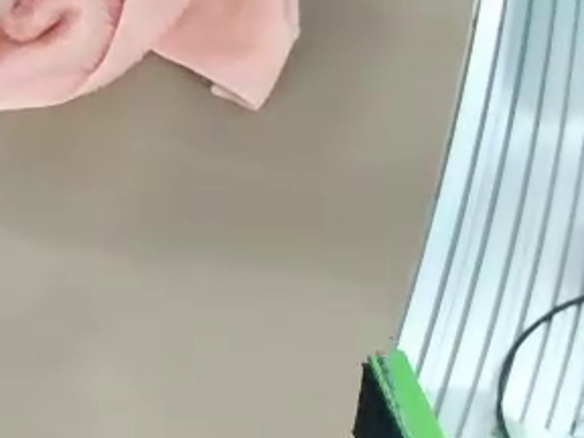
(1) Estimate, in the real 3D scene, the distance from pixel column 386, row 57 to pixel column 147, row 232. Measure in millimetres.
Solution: About 252 millimetres.
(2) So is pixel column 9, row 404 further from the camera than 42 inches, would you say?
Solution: No.
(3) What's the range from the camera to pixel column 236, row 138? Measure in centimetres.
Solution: About 60.2 centimetres.
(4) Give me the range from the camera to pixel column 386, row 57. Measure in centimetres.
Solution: About 62.3 centimetres.
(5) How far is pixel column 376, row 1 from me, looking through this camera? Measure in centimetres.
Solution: About 63.4 centimetres.
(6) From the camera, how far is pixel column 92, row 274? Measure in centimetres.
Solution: About 57.2 centimetres.
